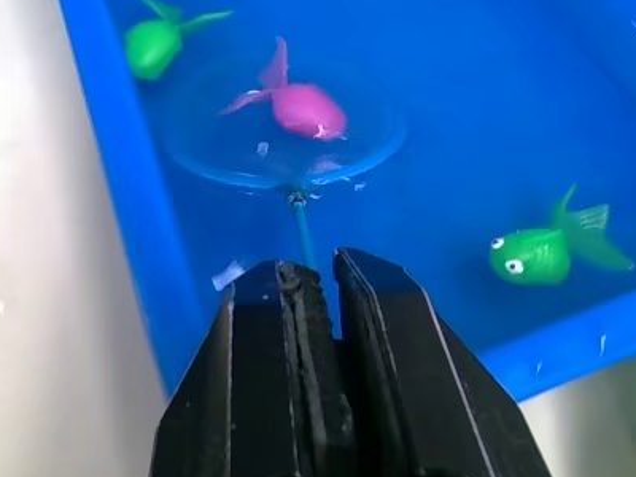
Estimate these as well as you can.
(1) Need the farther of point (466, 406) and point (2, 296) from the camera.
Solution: point (2, 296)
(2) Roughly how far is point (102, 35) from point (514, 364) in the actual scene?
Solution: approximately 12.1 centimetres
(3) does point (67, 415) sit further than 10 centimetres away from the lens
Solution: yep
